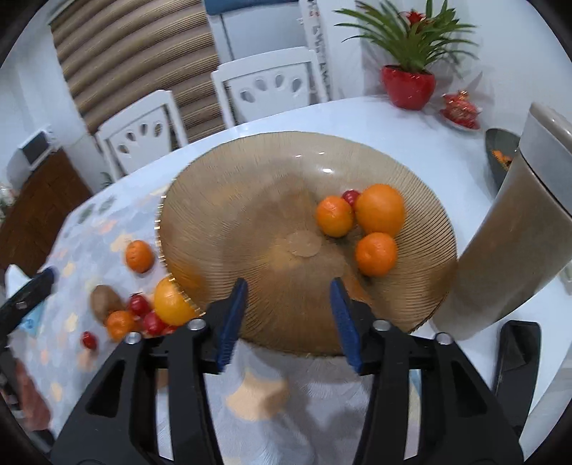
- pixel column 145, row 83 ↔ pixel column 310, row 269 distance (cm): 181.7
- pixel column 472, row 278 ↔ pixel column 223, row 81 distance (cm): 78.7
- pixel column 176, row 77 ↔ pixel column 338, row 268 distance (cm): 176.2
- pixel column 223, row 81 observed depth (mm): 591
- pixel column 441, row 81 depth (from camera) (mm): 389
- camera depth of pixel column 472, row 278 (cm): 10.4
